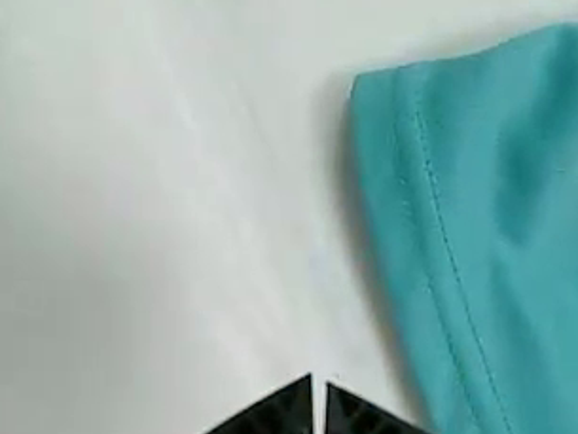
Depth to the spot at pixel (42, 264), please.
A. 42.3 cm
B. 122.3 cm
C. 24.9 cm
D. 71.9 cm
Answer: C
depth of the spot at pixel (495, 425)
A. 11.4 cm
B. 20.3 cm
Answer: B
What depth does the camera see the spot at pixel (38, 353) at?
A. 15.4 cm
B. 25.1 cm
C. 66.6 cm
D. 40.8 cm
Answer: B
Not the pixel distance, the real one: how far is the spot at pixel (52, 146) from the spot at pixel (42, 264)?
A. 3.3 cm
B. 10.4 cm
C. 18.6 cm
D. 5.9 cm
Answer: A
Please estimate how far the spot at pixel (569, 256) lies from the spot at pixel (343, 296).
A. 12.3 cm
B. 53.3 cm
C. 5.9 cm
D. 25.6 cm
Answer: C
